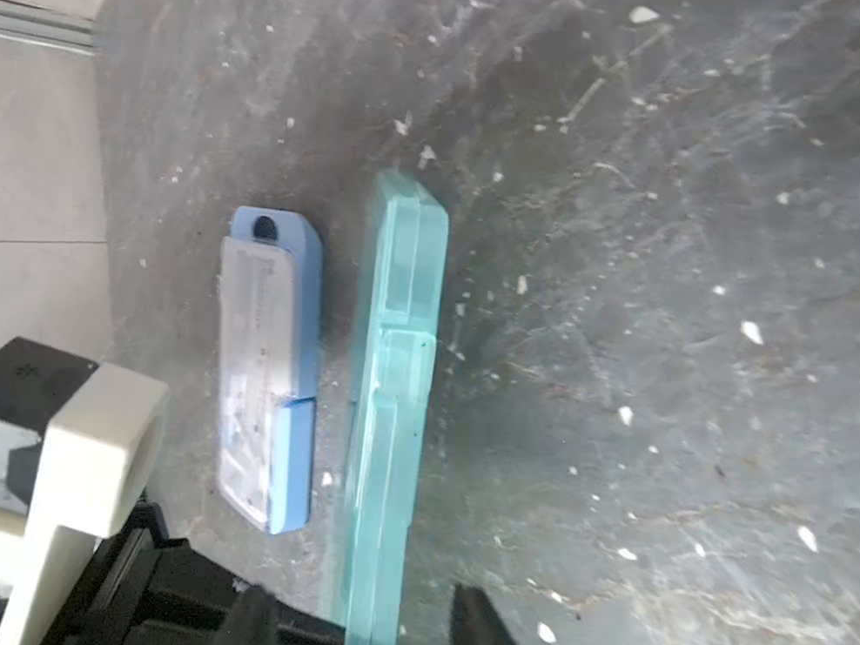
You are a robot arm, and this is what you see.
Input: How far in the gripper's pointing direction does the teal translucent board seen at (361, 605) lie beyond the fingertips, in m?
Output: Around 0.050 metres
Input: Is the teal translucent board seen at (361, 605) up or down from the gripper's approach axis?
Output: Down
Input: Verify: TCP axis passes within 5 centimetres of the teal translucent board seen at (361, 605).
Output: No
